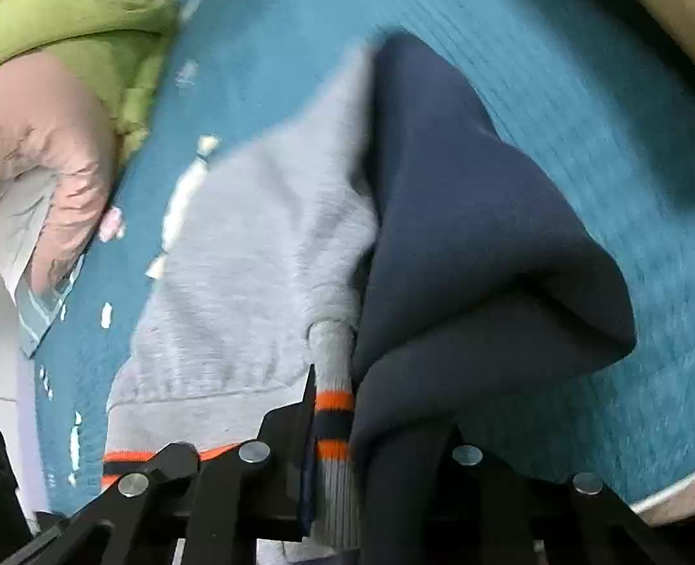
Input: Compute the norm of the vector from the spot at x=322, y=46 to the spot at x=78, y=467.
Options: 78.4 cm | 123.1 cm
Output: 78.4 cm
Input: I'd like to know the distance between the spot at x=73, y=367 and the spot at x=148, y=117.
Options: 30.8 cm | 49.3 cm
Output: 49.3 cm
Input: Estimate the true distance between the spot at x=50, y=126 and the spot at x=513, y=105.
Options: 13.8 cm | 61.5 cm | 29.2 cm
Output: 61.5 cm
